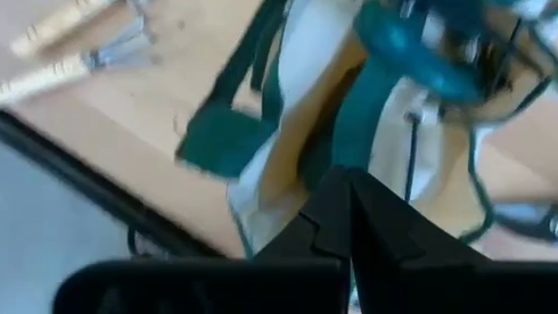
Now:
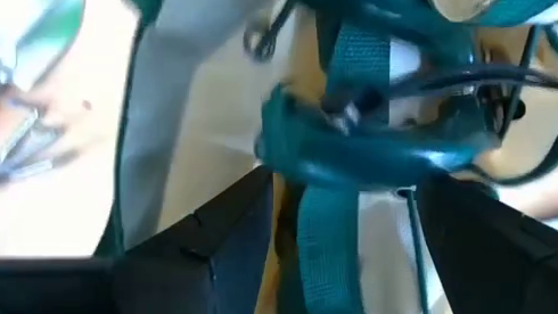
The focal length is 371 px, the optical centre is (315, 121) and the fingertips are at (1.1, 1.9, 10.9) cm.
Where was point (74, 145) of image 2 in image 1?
[163, 53]
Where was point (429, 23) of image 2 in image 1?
out of view
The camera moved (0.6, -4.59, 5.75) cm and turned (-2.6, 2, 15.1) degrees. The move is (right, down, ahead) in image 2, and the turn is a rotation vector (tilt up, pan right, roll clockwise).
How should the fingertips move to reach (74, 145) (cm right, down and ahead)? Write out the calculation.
Same point in image 1: (163, 53)
Lens distortion: small
With the camera's turn undone = (163, 53) rotated by (2.6, -2, -15.1) degrees = (132, 79)
Shift in y = 79 - 145 = -66 px
Pixels from centre = 79 - 121 = -42 px
Depth = (focal length * move down - pixels from centre * move ahead) / shift = (371 * (-4.59) - (-42) * 5.75) / (-66) = (-1702.89 - (-241.5)) / (-66) = -1461.39 / (-66) = 22.1 cm
Right of the camera = (x - centre x) * depth / focal length = (74 - 315) * 22.1 / 371 = -14.4 cm
Down from the camera = (y - centre y) * depth / focal length = (145 - 121) * 22.1 / 371 = 1.4 cm
From the fingertips = (right, down, depth) - fingertips = (-14.4, 1.4, 22.1) - (1.1, 1.9, 10.9) = (-15.5, -0.5, 11.2) cm
Would closing now pinch that exact spot? no
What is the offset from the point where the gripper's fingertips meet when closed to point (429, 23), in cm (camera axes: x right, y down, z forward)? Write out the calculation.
Same point in image 1: out of view, so can't triangulate
Estimated depth ≈ 9.1 cm
Right of the camera = (x - centre x) * depth / focal length = (429 - 315) * 9.1 / 371 = 2.8 cm
Down from the camera = (y - centre y) * depth / focal length = (23 - 121) * 9.1 / 371 = -2.4 cm
From the fingertips = (right, down, depth) - fingertips = (2.8, -2.4, 9.1) - (1.1, 1.9, 10.9) = (1.7, -4.3, -1.8) cm
Would closing now pinch that exact spot? no
